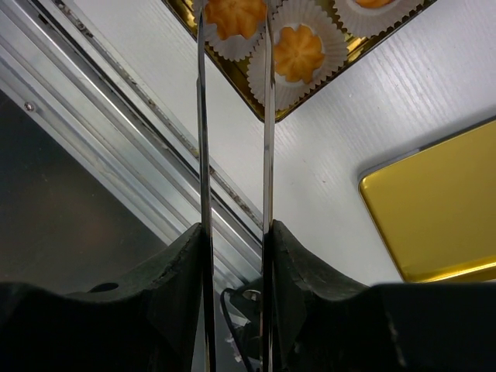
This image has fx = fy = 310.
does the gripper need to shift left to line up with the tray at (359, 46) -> no
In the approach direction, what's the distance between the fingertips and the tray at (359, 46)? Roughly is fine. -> 14 centimeters
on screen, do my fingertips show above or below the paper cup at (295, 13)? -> below
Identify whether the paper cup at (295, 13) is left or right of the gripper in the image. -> right
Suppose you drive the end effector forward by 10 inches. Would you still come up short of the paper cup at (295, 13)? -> no
